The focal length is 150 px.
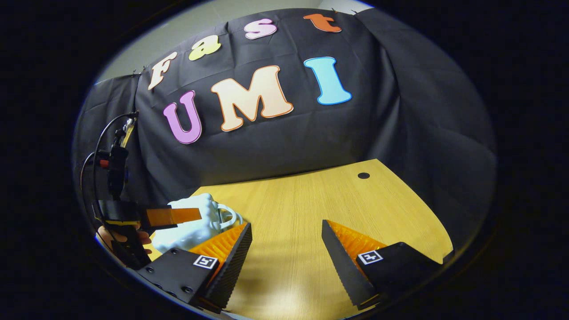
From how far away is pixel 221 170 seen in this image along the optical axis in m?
0.76

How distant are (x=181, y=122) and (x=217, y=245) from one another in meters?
0.85

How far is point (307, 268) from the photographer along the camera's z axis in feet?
0.83

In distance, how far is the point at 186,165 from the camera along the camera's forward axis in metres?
0.76

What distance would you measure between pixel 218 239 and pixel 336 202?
448 mm

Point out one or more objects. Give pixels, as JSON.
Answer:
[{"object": "suitcase", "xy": [195, 222]}]

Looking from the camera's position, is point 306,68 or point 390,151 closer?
point 306,68

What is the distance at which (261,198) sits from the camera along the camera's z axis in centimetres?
61.5

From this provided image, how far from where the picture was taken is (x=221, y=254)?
8.0 cm

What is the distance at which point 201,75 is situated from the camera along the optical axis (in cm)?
54.2

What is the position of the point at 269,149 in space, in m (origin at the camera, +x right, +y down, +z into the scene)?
(-0.075, -0.087, 0.696)

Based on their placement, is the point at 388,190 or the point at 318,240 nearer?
the point at 318,240

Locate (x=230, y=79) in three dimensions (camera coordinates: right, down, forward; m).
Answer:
(-0.277, -0.498, 0.566)

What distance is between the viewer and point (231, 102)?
611mm

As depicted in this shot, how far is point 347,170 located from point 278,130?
0.41 metres

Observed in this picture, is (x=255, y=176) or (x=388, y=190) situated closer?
(x=388, y=190)

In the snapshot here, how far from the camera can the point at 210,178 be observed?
791mm

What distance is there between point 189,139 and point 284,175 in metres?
0.60
